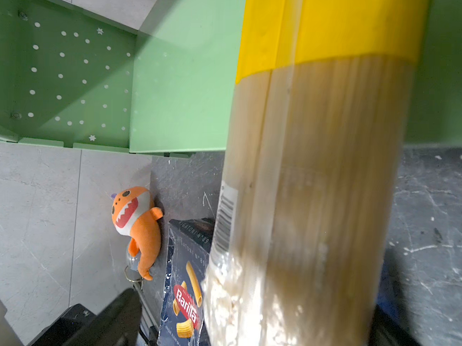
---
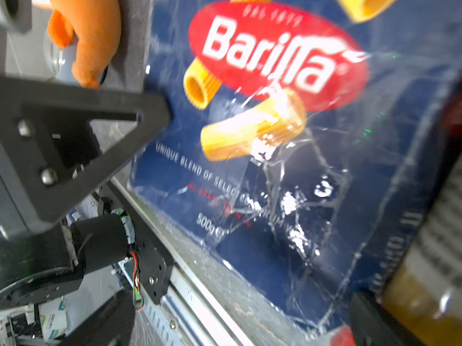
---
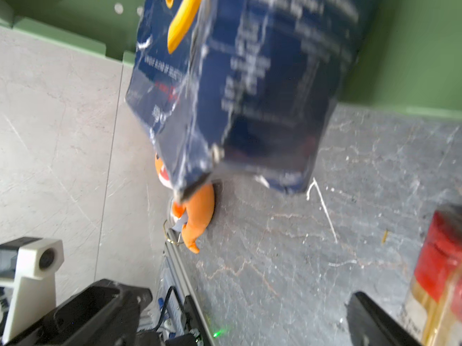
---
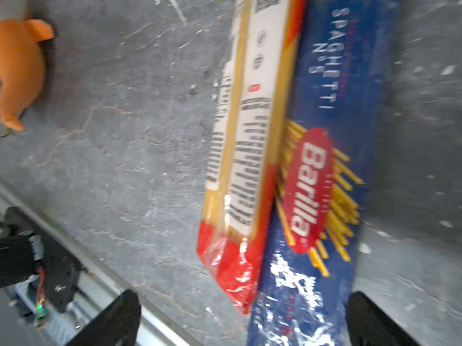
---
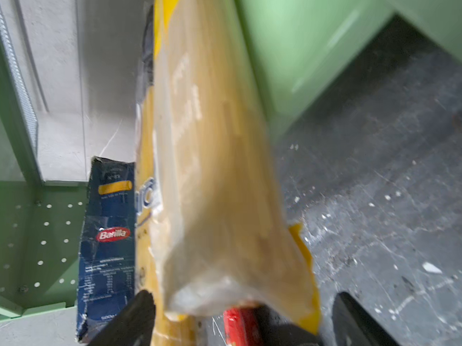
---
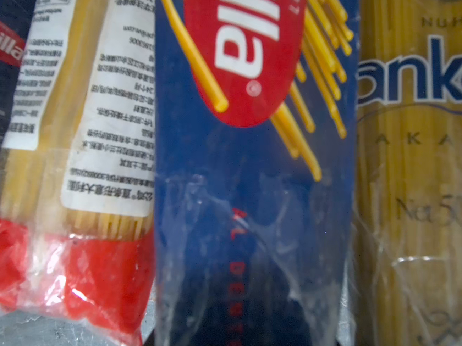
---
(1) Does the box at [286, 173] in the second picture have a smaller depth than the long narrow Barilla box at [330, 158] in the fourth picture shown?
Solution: yes
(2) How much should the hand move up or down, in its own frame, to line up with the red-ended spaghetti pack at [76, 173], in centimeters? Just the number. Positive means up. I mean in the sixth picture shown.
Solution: +4.3
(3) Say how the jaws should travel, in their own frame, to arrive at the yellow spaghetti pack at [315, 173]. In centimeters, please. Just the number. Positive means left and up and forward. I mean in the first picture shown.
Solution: -2.3, +5.2, +0.3
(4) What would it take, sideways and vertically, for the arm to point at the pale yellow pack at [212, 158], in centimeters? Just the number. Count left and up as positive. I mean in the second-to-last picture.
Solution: +0.9, +5.6
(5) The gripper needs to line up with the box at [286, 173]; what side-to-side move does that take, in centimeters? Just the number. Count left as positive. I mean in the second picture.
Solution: -1.9
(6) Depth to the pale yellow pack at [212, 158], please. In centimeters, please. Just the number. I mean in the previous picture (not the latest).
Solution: 7.4
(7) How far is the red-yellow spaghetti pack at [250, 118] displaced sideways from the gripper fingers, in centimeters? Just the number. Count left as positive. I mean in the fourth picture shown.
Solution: -0.7
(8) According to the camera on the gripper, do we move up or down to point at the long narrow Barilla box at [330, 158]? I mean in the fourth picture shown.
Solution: up
